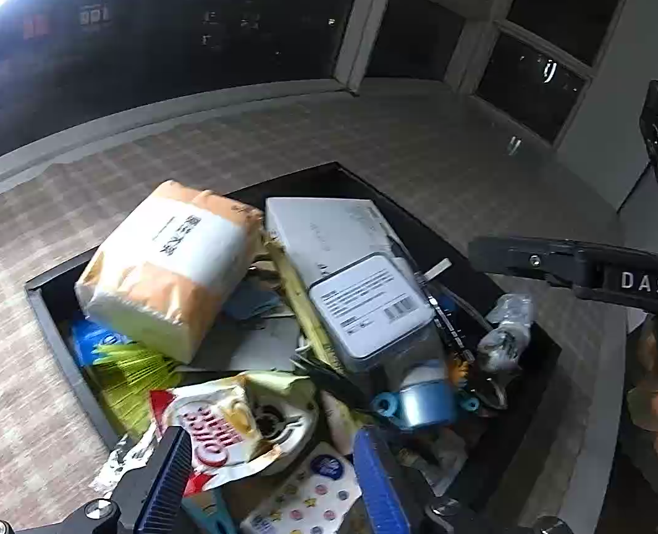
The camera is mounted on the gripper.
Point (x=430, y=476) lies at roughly 9.1 in from the camera.
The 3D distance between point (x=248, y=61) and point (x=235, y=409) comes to 25.4 in.
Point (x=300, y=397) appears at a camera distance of 7.9 in.
